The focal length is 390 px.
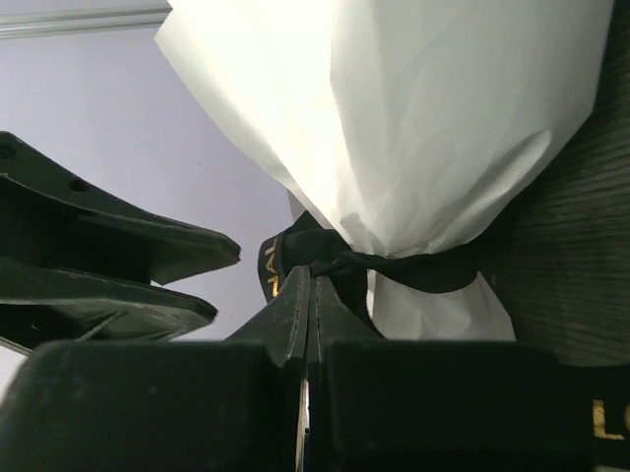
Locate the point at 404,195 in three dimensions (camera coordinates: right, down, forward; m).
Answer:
(0.023, -0.011, 0.103)

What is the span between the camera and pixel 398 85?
86 millimetres

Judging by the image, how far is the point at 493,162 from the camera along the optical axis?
0.09m

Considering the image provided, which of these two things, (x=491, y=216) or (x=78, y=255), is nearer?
(x=491, y=216)

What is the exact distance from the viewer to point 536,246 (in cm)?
12.9

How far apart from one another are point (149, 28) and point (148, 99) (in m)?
0.14

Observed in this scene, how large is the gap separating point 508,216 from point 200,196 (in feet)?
2.25

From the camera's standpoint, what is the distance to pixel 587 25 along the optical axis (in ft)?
0.25

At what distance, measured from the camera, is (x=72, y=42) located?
0.73 m

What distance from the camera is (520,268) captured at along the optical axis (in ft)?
0.46

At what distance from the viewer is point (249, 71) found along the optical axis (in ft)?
0.41

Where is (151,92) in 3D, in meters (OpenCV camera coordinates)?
(-0.322, -0.277, 0.744)

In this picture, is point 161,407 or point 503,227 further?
point 503,227

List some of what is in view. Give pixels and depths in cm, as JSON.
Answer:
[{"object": "ribbon", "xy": [413, 267], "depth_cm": 12.9}]

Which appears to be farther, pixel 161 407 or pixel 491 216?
pixel 491 216

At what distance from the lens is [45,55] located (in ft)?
2.36

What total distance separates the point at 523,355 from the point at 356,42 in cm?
7.3
